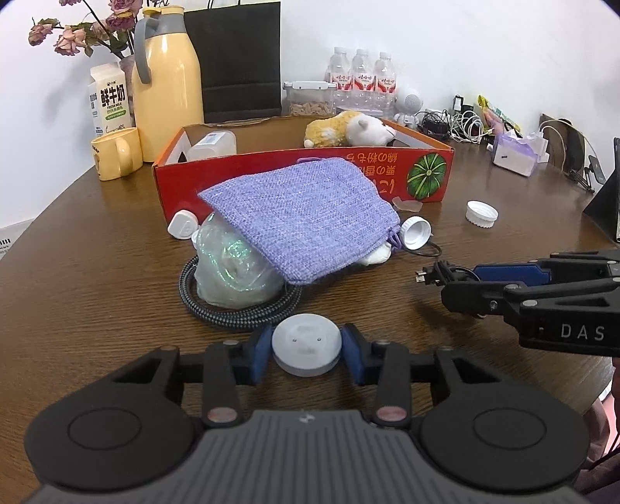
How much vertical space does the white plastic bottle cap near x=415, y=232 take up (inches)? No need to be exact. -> 1 inch
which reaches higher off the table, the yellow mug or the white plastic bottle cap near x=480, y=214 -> The yellow mug
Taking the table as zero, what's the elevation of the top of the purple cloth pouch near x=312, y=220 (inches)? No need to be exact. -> 3 inches
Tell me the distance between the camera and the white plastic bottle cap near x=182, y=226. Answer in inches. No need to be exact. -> 10 inches
